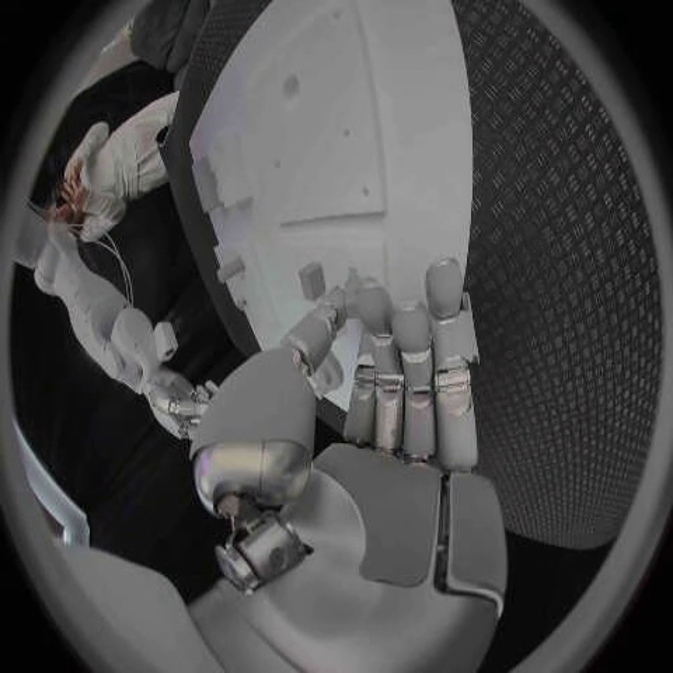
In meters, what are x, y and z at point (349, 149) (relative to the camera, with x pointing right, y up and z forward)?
(0.006, 0.087, 0.091)

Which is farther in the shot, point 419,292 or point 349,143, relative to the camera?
point 419,292

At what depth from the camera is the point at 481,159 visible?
64mm

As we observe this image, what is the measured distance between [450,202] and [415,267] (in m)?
0.04

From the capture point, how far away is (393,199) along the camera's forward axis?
0.328ft

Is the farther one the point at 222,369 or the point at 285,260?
the point at 222,369

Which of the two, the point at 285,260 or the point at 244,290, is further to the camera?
the point at 244,290

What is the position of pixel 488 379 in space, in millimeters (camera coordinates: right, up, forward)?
(114, -26, 119)

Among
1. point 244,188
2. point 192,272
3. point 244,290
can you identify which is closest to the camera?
point 244,188

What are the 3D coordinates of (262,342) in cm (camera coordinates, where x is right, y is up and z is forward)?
(-17.3, -1.1, 41.0)

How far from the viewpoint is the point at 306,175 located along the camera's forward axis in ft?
0.39

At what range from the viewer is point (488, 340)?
0.350 feet

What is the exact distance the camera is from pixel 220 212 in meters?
0.23

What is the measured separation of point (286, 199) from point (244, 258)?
0.396ft

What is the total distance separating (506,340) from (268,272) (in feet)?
0.81

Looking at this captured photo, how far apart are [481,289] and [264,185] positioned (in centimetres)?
19.2

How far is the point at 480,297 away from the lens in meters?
0.10

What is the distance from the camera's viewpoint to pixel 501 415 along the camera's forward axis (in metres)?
0.12

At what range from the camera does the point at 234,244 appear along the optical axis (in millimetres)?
236

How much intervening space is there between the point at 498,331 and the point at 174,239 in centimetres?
128.3

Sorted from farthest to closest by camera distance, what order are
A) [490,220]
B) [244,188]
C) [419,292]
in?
[244,188]
[419,292]
[490,220]

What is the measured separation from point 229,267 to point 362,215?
18.9 cm

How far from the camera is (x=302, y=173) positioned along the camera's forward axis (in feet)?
0.39
